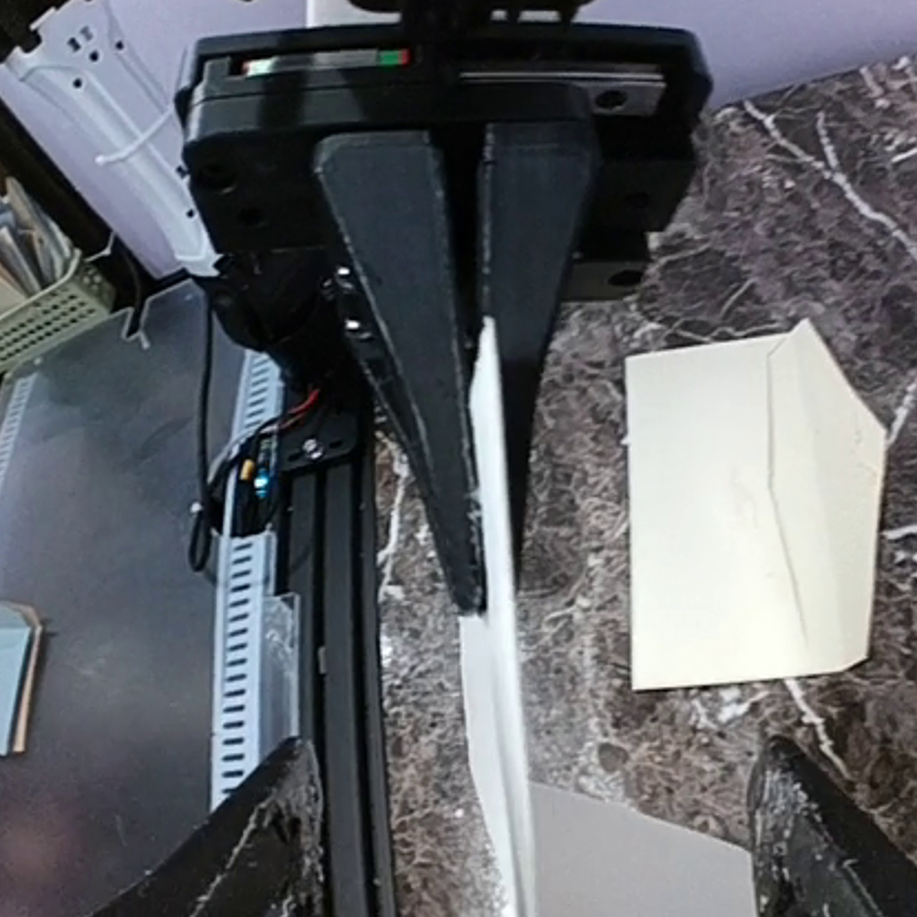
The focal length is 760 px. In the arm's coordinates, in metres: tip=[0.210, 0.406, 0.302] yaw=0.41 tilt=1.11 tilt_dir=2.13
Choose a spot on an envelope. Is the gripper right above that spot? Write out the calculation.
Envelope: at (756, 445)
Spot straight below the gripper: (706, 844)
Error right in the image ≈ 0.051 m
Error up in the image ≈ 0.220 m
Image right, in the arm's axes = (cos(yaw), sin(yaw)) = (cos(0.41), sin(0.41)) = (0.917, 0.399)
Image up, in the arm's axes = (-sin(yaw), cos(yaw)) = (-0.399, 0.917)
Move = error right × image right + error up × image up = 0.051 × (0.917, 0.399) + 0.220 × (-0.399, 0.917) = (-0.041, 0.222) m
New position = tip + move = (0.210, 0.406) + (-0.041, 0.222) = (0.169, 0.628) m
Distance to move = √((-0.041)² + 0.222²) = 0.226 m
Lined up (within 0.02 m)? 0.226 ≥ 0.02, so no
